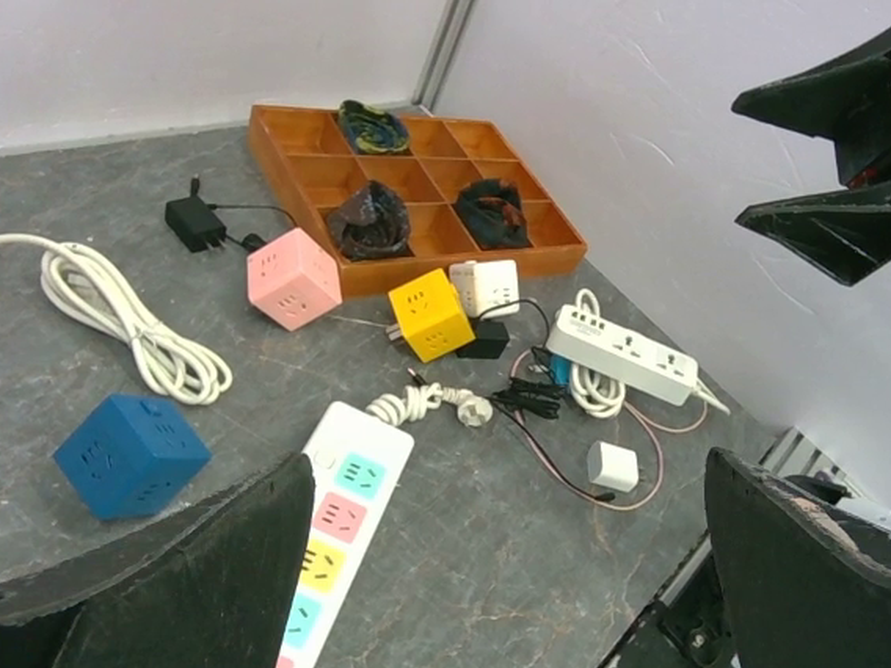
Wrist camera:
- Before I pick it up, is the blue cube near (130, 455) wider than 10 centimetres?
- no
- Before the grasp: does the yellow cube near (436, 333) fit within a 8.4 centimetres grip aperture?
- yes
- Work out how far the blue cube near (130, 455) is from the yellow cube near (436, 333). Report lengths in cm.
- about 29.4 centimetres
- Which is the more distant of the blue cube near (130, 455) and the yellow cube near (436, 333)?
- the yellow cube
